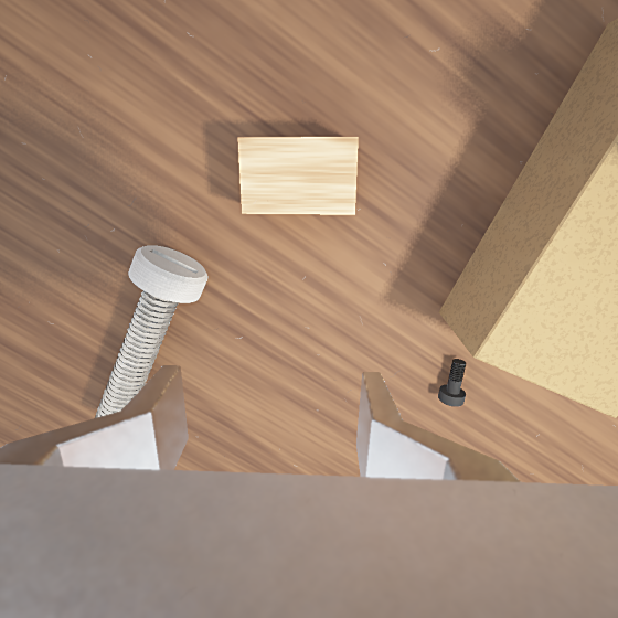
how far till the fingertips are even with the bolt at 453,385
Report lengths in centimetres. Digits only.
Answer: 11.7
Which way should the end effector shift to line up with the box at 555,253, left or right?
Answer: right
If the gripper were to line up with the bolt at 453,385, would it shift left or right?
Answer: right
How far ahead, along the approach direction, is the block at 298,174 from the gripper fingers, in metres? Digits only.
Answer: 0.101
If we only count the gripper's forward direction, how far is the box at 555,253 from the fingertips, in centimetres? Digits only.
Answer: 7.0
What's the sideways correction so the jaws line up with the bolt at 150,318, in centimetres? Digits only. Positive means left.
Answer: 7.7
